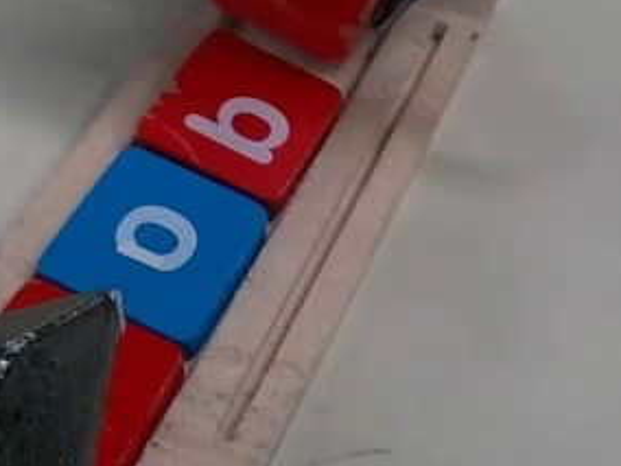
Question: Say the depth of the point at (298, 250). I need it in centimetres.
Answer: Somewhere near 15.9 cm.

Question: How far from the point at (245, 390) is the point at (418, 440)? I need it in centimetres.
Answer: Roughly 3.0 cm in a straight line.

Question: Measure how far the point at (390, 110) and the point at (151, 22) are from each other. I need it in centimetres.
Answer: roughly 5.3 cm

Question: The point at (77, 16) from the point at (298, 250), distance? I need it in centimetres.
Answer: About 6.8 cm, straight-line.

